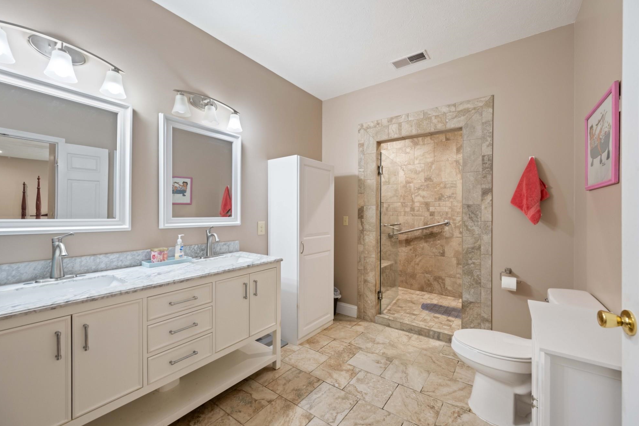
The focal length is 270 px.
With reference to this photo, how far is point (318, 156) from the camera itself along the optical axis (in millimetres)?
3408

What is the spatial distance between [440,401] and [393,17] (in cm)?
269

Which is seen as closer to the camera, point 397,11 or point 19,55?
point 19,55

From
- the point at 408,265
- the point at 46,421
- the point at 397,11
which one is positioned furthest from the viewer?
the point at 408,265

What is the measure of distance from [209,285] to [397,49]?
7.96ft

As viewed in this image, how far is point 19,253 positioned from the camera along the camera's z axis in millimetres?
1403

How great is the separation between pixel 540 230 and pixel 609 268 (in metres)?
0.80

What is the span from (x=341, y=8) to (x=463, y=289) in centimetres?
248

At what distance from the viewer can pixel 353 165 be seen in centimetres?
317

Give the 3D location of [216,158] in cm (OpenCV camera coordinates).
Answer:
(-86, -46, 229)

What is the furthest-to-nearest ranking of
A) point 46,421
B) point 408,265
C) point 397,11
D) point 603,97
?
point 408,265 → point 397,11 → point 603,97 → point 46,421

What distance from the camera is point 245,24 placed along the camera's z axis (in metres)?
2.12

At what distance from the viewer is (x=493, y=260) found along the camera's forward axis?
2.31 meters

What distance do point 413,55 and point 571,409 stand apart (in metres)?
2.62

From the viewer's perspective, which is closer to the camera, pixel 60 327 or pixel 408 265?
pixel 60 327

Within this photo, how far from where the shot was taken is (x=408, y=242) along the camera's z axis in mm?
4200

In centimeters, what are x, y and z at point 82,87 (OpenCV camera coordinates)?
(-137, -72, 160)

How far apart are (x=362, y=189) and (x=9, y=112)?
2.65m

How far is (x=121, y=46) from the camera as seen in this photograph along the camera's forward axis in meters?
1.75

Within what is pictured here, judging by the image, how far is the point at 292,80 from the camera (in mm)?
2972

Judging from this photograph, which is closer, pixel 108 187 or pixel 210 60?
pixel 108 187

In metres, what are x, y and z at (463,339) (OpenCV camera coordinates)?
(0.93, 0.81, 1.73)

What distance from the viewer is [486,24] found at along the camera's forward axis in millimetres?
2066
